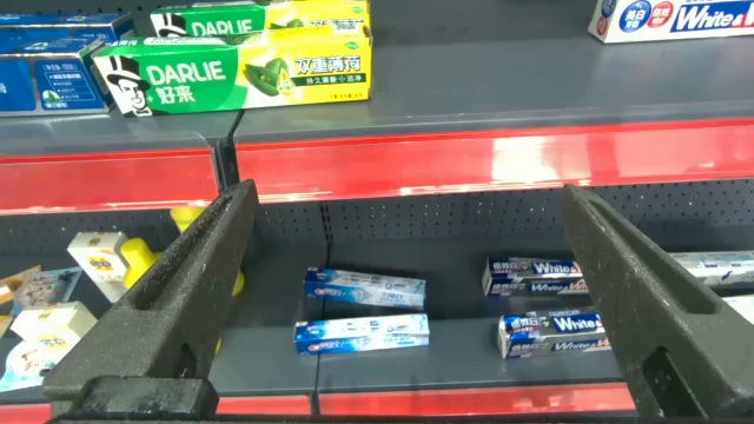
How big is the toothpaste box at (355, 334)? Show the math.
Actual size ≈ 21.1 cm
Edges: (294, 339), (428, 329)
Apparent size = √((428 − 294)² + (339 − 329)²) = 134 px
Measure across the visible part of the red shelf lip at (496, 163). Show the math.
Actual size ≈ 4.3 cm
Edges: (494, 129), (498, 189)
Apparent size = √((498 − 494)² + (189 − 129)²) = 60 px
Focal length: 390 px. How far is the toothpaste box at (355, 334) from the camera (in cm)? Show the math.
Distance from the camera = focal length × actual size / apparent size = 390 × 21.1 / 134 = 61.4 cm
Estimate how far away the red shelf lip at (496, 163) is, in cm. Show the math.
Distance from the camera = focal length × actual size / apparent size = 390 × 4.3 / 60 = 27.9 cm
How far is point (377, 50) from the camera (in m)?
0.38
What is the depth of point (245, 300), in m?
0.70
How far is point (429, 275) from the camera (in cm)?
71.2
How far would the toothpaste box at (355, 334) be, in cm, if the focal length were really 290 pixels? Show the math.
Distance from the camera = focal length × actual size / apparent size = 290 × 21.1 / 134 = 45.7 cm
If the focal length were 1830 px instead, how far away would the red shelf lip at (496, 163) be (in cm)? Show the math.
Distance from the camera = focal length × actual size / apparent size = 1830 × 4.3 / 60 = 131.2 cm
